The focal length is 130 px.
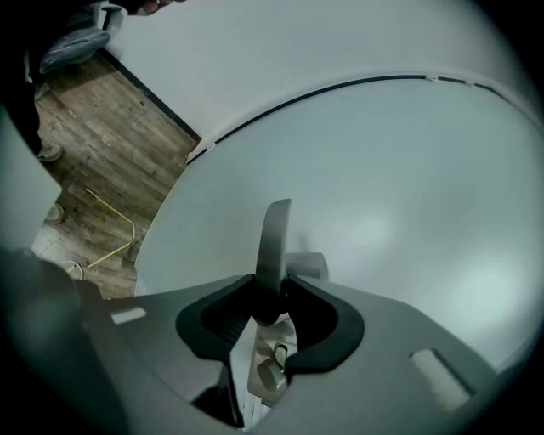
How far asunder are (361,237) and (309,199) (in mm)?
109

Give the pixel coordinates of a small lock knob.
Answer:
[269, 374]

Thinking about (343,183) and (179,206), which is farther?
(179,206)

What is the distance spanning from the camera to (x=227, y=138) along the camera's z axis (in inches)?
27.23

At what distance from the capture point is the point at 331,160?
0.246 m

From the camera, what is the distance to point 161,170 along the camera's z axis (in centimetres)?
72.9

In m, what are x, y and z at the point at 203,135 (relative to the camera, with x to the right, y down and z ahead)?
(-0.592, -0.688, 0.916)

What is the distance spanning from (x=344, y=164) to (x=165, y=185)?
1082mm

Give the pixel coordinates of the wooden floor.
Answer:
(93, 145)

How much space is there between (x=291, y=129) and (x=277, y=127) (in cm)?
9.0

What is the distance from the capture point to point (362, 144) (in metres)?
0.224

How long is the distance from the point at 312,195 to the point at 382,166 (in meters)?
0.142

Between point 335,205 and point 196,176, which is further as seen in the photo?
point 196,176

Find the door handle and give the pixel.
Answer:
(274, 239)

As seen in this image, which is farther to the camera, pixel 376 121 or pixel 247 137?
pixel 247 137

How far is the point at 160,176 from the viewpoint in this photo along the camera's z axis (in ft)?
2.389

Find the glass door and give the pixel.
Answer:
(407, 186)

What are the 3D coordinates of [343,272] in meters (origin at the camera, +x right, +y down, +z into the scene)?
(0.093, 0.074, 0.148)

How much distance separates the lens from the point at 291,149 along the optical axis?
12.91 inches

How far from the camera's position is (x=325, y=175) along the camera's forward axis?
0.771 feet

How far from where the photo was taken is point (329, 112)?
13.34 inches
